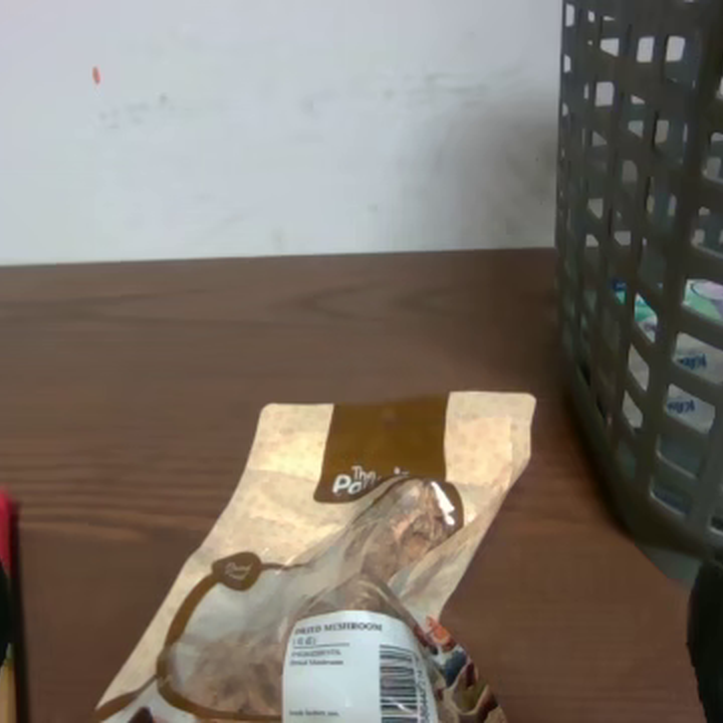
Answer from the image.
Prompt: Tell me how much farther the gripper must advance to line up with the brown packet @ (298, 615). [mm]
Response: 104 millimetres

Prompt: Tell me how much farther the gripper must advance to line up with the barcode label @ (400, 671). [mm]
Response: 71 millimetres

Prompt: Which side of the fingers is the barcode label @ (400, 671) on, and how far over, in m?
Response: 0.03 metres right

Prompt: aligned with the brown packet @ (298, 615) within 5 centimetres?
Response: no

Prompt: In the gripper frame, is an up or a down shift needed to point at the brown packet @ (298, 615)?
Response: down

